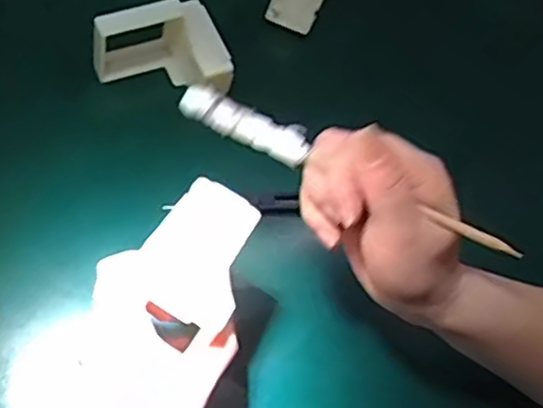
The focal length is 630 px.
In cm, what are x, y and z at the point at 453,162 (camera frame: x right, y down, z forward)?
(19.7, -4.2, 82.4)

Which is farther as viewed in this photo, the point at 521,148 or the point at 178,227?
the point at 521,148

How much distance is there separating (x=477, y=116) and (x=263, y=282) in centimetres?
37.6

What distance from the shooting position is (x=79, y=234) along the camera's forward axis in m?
0.570

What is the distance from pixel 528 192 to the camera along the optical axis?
32.34 inches

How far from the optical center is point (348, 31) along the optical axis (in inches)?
29.52

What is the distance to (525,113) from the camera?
2.421 feet

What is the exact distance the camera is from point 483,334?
1.314ft

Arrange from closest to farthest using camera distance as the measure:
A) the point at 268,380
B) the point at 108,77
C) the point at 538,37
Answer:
the point at 268,380, the point at 108,77, the point at 538,37

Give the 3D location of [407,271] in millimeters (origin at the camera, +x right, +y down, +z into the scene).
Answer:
(68, 38, 368)

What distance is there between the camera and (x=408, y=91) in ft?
2.546

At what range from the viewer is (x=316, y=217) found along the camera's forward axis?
0.388 m

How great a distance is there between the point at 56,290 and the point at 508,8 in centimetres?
50.7

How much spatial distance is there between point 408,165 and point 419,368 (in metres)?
0.201

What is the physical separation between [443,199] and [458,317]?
7.3 centimetres

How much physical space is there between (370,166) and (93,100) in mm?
288

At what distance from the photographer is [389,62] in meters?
0.757

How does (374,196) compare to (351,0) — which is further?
(351,0)

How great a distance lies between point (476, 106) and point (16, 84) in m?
0.477

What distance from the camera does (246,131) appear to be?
37.9 cm

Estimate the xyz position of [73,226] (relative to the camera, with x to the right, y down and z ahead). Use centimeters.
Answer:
(-18.4, 1.9, 56.6)

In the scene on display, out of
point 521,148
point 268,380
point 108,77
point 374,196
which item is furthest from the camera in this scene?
point 521,148

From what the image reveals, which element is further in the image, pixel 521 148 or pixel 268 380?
pixel 521 148
